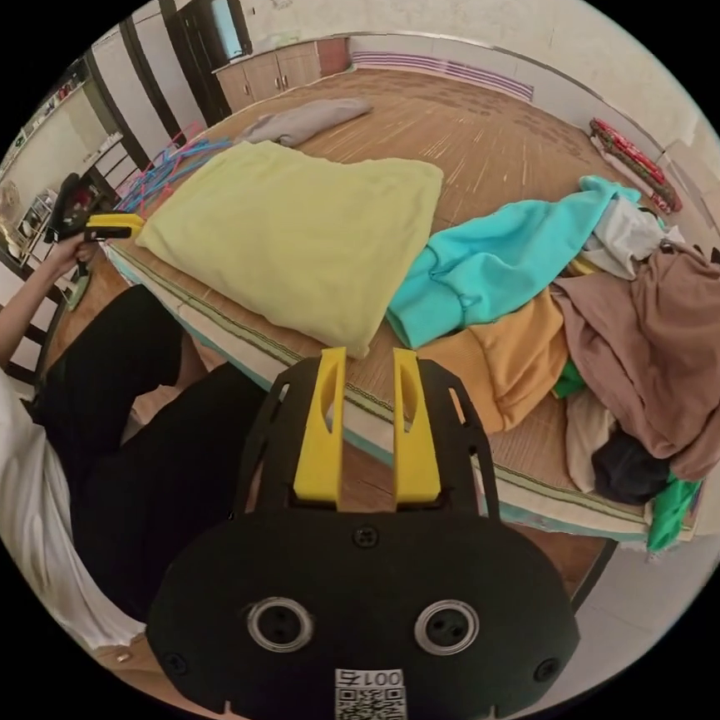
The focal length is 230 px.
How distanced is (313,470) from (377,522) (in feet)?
0.084

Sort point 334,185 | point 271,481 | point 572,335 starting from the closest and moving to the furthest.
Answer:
1. point 271,481
2. point 572,335
3. point 334,185

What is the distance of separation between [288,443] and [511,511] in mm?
297

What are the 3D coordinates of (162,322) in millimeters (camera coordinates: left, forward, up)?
(472, 438, 88)

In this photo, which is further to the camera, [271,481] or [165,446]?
[165,446]

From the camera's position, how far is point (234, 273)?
0.859 feet

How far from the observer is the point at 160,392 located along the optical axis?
0.953m

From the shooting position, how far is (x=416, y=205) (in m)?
0.272

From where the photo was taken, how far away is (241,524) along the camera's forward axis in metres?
0.046

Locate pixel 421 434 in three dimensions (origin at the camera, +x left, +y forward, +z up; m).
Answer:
(-0.021, 0.075, -0.025)

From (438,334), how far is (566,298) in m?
0.158

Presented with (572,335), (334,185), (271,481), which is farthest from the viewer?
(334,185)

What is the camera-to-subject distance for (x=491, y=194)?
337 millimetres

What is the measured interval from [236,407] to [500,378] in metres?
0.287

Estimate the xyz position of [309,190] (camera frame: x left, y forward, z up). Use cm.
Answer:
(7.5, 28.8, 25.0)

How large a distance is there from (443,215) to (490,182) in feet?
0.642

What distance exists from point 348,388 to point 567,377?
0.241m

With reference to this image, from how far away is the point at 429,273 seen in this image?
0.843ft

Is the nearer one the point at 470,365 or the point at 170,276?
the point at 470,365

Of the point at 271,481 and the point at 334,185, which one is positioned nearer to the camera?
the point at 271,481

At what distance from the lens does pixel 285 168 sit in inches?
12.15

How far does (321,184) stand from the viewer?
294 millimetres

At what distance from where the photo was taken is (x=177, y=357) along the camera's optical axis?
0.495 metres
